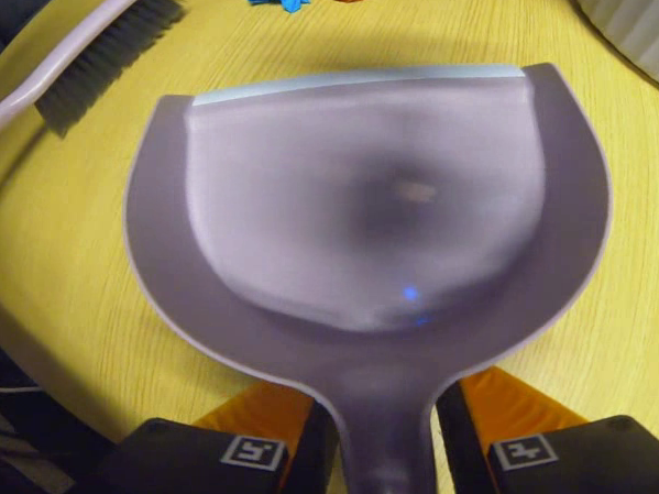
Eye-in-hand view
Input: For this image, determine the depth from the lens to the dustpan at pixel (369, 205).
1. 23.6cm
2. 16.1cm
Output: 2
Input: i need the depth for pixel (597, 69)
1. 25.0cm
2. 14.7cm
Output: 2
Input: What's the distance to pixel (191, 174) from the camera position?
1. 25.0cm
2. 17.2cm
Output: 2
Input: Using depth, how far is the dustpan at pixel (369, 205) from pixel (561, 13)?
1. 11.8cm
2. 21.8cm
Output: 2
